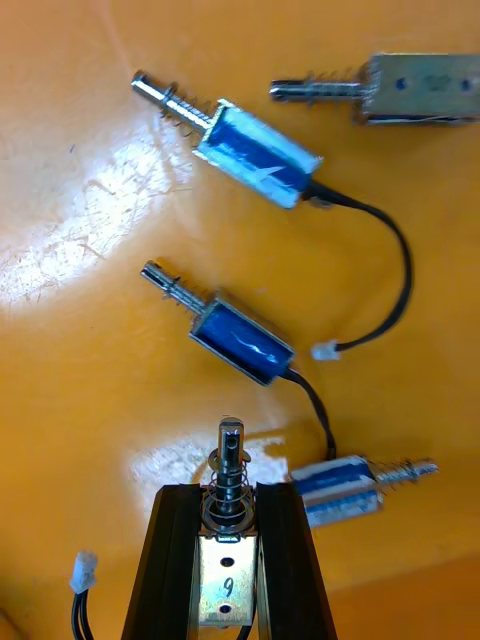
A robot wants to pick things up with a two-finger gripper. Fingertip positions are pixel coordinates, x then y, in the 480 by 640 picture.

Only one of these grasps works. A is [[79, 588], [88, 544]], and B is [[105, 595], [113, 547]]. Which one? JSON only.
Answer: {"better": "A", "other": "slips"}

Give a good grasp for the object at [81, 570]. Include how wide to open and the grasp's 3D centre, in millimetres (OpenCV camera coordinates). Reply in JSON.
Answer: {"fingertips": [[83, 523], [87, 607]], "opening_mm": 49, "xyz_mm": [-62, 109, 165]}

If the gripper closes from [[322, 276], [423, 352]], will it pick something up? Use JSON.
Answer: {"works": true}

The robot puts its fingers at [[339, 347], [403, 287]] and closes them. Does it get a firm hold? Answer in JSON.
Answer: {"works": false, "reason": "too_narrow"}

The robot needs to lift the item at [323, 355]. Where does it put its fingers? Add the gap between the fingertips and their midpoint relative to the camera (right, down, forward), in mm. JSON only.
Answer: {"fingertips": [[341, 290], [398, 344]], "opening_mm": 28, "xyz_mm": [45, 3, 126]}

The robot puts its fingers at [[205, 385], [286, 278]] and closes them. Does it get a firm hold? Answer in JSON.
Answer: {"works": true}

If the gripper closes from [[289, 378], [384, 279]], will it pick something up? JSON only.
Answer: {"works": false, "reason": "blocked"}

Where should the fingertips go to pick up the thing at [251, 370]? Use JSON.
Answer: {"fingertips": [[217, 386], [303, 302]]}

